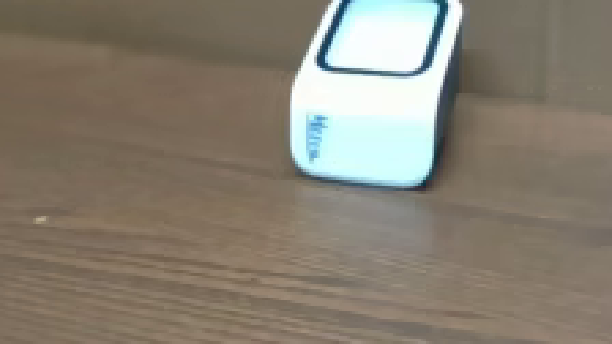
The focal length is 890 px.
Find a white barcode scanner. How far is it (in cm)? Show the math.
Pixel: (375, 83)
Endpoints: (299, 76), (454, 93)
Size in the image = sqrt((454 - 299)**2 + (93 - 76)**2) = 156 px
True size ~ 9.3 cm
Distance = focal length * true size / size in the image = 890 * 9.3 / 156 = 53.1 cm
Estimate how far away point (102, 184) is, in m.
0.570
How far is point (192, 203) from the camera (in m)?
0.538
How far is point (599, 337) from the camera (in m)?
0.395
